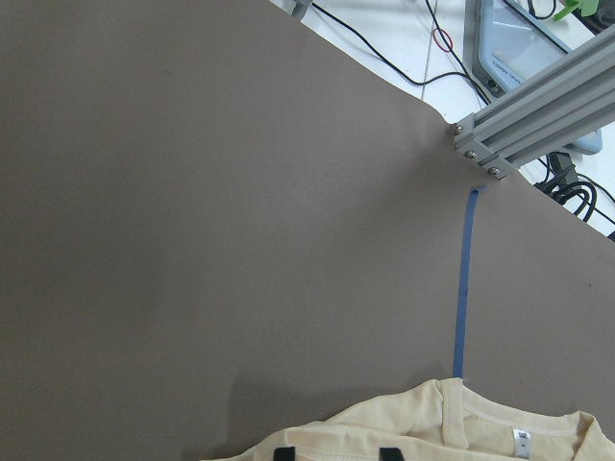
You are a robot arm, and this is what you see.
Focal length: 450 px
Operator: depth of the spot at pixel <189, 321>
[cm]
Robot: About 24.9cm.
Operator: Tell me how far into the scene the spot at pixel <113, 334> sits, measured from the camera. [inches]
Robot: I'd estimate 9.0in.
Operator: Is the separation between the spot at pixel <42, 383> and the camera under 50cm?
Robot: Yes.
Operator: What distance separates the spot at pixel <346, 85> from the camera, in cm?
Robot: I'd estimate 37.7cm.
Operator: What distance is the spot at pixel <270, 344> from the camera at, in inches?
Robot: The depth is 10.6in.
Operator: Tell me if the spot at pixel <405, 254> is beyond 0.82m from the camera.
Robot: No.
